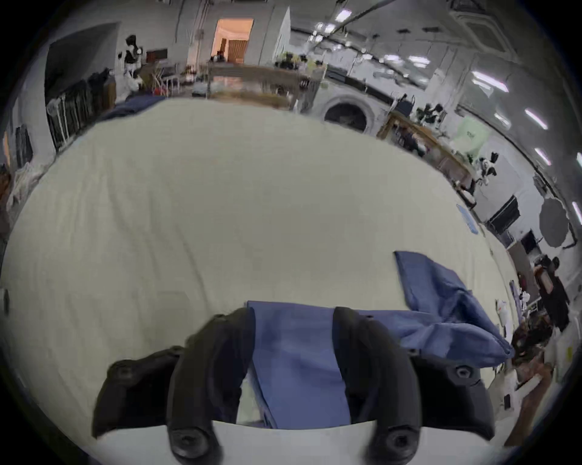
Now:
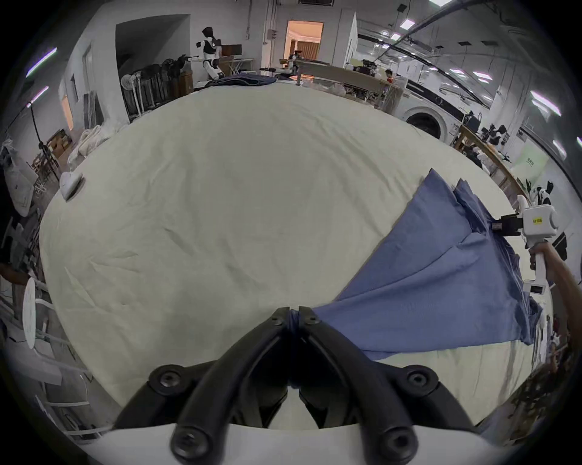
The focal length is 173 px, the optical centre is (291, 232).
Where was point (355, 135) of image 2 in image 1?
[196, 181]
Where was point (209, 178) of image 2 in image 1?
out of view
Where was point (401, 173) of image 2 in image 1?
[246, 244]
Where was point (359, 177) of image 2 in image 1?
[161, 291]
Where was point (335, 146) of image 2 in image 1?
[148, 229]
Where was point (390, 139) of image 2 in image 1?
[264, 162]
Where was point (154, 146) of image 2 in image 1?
out of view
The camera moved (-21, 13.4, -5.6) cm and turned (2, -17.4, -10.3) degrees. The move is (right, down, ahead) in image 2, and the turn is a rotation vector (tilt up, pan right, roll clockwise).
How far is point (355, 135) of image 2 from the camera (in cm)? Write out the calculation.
In image 1: (196, 181)
Lens distortion: too large to triangulate
Depth ≈ 34.7 cm
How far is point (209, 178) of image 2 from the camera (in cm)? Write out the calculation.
In image 1: out of view, so can't triangulate
Depth ≈ 20.0 cm
